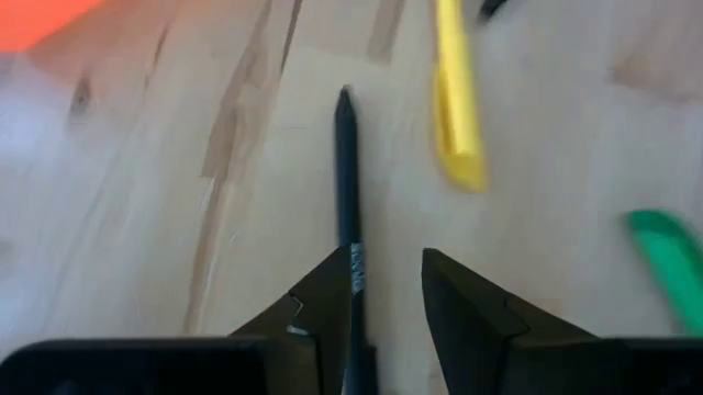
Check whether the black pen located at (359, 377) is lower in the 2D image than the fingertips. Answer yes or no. Yes
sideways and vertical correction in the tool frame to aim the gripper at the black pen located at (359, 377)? Left by 0.8 centimeters, down by 5.5 centimeters
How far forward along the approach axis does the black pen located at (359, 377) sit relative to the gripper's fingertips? 0.8 centimeters
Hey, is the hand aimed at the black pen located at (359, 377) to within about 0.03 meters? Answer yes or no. No
